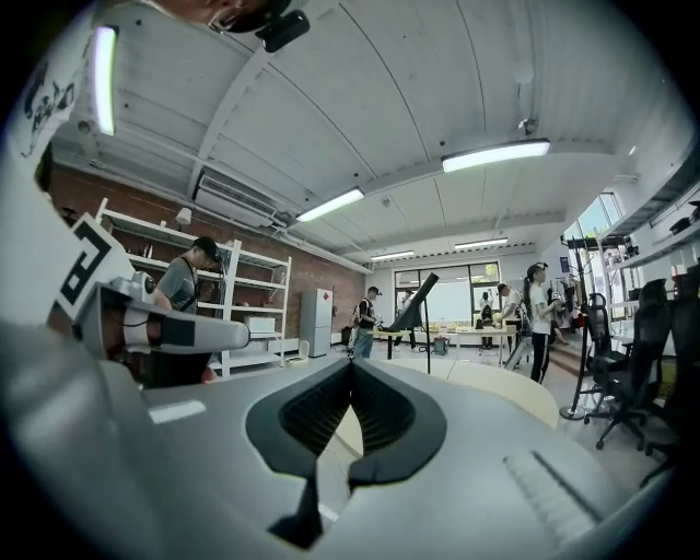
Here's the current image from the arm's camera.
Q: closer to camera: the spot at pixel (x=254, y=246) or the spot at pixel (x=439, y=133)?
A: spot at pixel (x=439, y=133)
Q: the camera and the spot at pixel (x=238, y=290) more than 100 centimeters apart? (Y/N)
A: Y.
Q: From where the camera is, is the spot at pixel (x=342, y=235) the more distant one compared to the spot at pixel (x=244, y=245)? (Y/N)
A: Y.
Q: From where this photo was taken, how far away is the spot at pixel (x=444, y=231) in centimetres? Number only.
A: 294
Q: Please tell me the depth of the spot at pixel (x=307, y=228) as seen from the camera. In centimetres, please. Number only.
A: 326
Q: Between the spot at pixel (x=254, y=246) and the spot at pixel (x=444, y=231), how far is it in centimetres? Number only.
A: 362
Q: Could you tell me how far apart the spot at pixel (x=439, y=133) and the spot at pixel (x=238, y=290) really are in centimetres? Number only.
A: 337
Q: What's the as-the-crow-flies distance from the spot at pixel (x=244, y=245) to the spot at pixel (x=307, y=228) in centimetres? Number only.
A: 128
